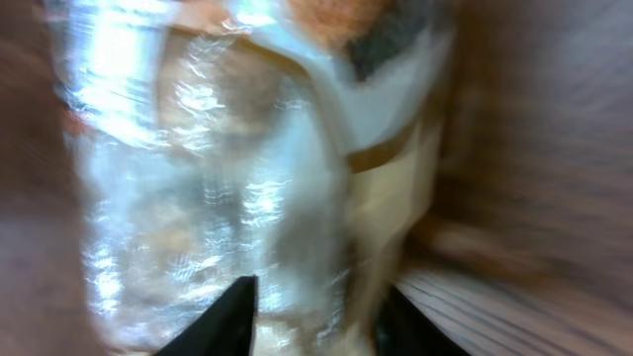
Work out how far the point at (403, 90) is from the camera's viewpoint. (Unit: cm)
8.8 cm
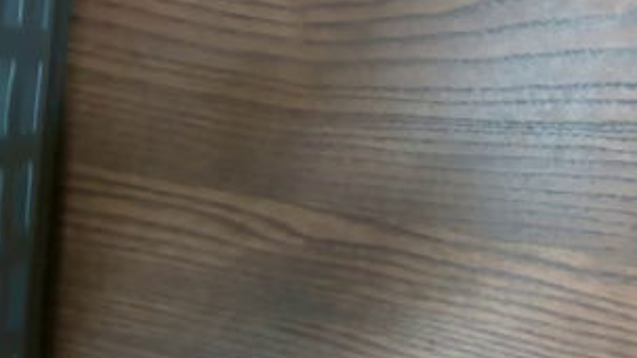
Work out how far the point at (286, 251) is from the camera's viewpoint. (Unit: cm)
31.0 cm
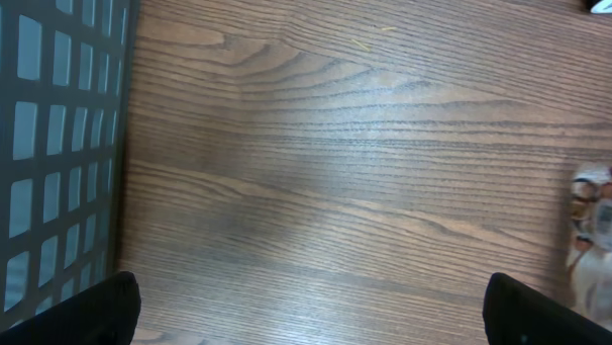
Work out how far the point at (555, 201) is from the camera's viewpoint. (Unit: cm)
31.6 cm
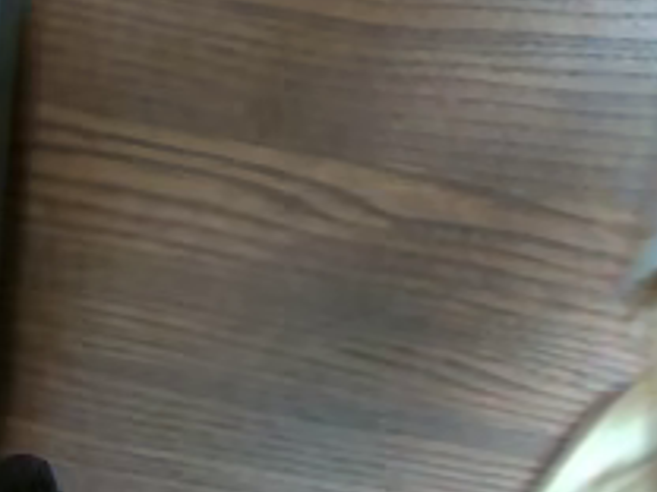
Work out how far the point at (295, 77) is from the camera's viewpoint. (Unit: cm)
30.5 cm
